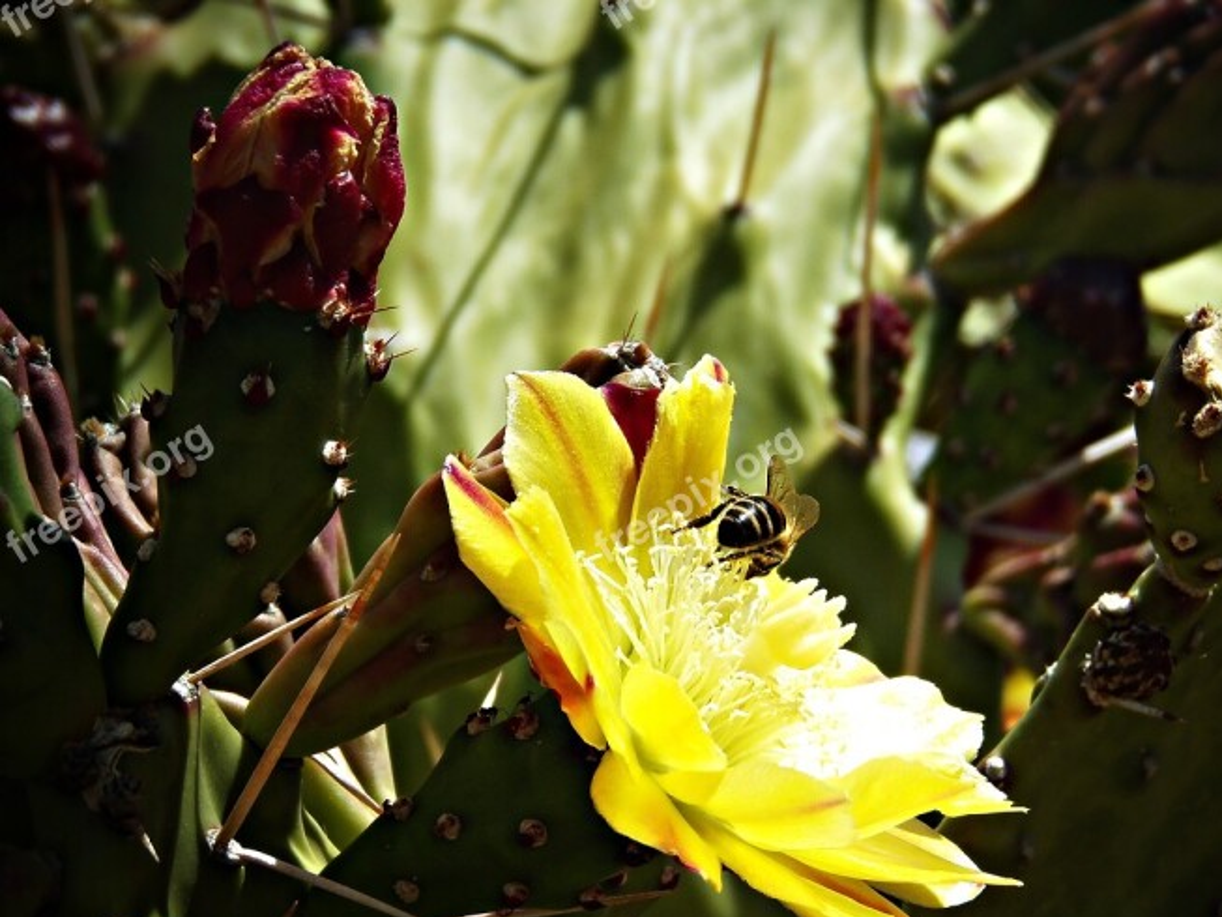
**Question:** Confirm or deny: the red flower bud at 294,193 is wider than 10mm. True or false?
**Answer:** True.

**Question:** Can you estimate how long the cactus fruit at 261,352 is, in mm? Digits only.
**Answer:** 67

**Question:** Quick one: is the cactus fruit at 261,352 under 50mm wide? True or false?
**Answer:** True.

